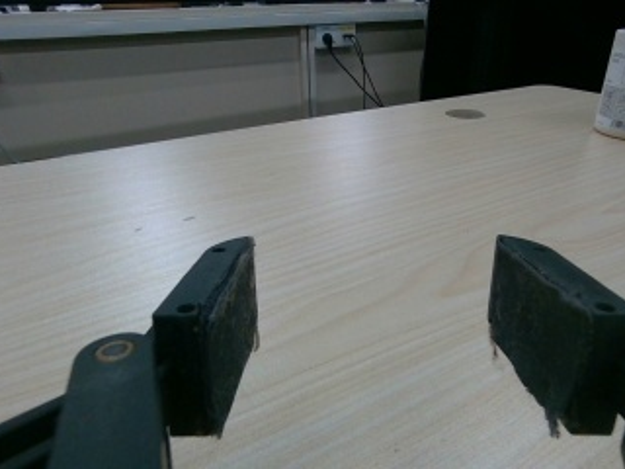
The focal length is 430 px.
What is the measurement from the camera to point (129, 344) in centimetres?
7.0

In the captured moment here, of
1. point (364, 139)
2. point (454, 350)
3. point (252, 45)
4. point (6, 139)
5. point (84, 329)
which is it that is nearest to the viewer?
point (454, 350)

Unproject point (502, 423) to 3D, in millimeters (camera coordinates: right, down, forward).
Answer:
(67, 66, 144)

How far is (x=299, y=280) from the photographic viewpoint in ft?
0.735

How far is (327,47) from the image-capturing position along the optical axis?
1619 mm

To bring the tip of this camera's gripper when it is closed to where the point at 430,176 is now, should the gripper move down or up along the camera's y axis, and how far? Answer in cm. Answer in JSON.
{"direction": "up", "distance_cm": 5.4}

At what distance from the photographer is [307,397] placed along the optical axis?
159mm

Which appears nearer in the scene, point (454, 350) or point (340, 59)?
point (454, 350)

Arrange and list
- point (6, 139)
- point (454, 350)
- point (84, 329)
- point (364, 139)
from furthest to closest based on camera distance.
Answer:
point (6, 139) > point (364, 139) > point (84, 329) > point (454, 350)

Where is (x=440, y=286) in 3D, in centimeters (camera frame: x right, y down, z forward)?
(6.6, 2.7, 21.4)

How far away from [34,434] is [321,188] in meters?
0.277

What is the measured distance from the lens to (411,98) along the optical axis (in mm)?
1901

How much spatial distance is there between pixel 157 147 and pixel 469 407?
38.1 centimetres

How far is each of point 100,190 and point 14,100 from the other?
1.240 meters

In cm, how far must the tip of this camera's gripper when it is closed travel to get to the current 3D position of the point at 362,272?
11.6

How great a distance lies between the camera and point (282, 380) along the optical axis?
0.167m

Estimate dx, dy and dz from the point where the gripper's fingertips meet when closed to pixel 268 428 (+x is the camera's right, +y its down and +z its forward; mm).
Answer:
(-32, 60, 35)

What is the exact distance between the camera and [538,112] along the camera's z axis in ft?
1.679

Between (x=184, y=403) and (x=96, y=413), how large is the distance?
1.9 centimetres

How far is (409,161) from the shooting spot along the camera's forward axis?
1.227ft

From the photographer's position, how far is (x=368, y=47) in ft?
5.566

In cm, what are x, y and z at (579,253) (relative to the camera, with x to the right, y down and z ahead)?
(15.4, 1.1, 23.4)

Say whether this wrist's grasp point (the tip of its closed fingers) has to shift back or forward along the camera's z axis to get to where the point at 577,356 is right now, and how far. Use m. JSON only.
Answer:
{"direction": "back", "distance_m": 0.045}

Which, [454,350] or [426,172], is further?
[426,172]

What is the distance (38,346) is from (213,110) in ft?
4.865

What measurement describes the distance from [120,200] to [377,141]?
242 mm
